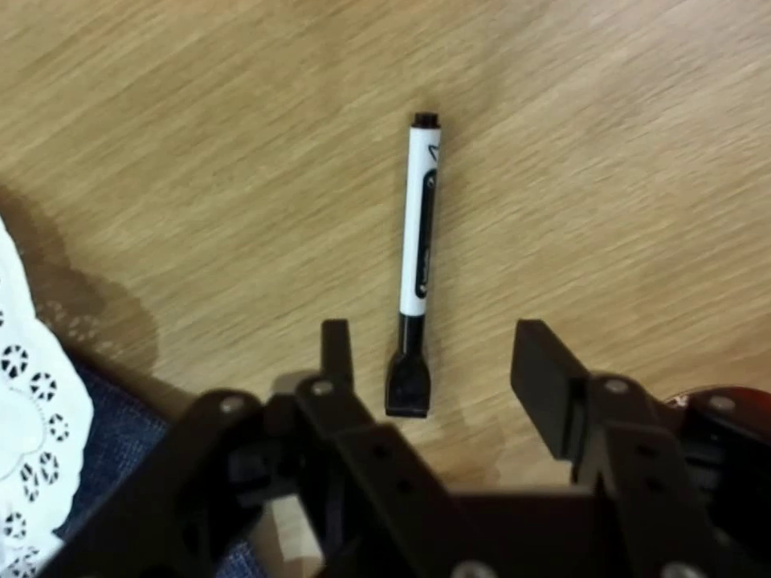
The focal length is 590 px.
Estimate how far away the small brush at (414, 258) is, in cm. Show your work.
True span ~ 11.9 cm
Endpoints: (406, 416), (422, 112)
Span in pixels = sqrt((422 - 406)**2 + (416 - 112)**2) = 304 px
Depth = focal length * true span / span in pixels = 590 * 11.9 / 304 = 23.1 cm
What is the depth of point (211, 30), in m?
0.202
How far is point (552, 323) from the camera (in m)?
0.238
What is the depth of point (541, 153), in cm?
21.4
